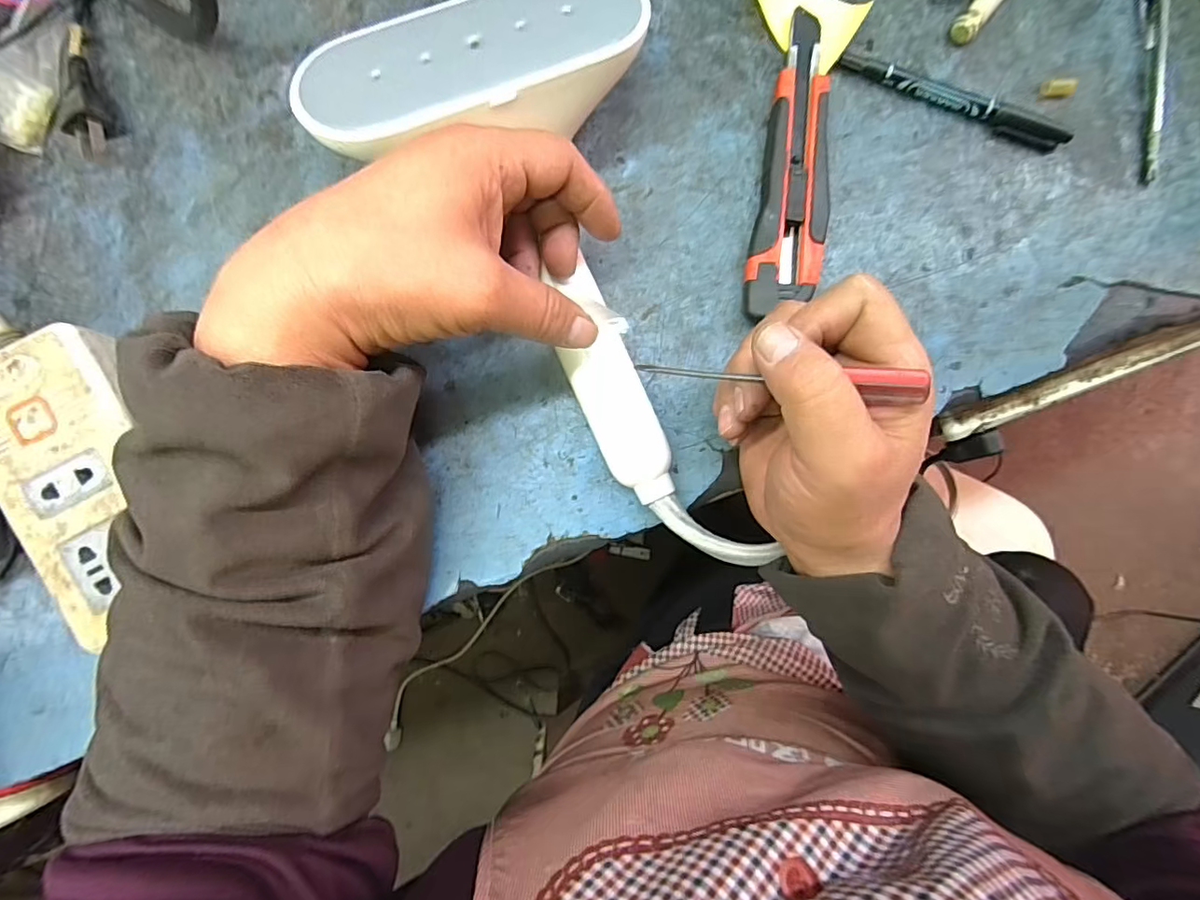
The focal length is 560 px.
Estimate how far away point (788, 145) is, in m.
0.301
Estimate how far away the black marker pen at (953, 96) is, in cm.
32.1
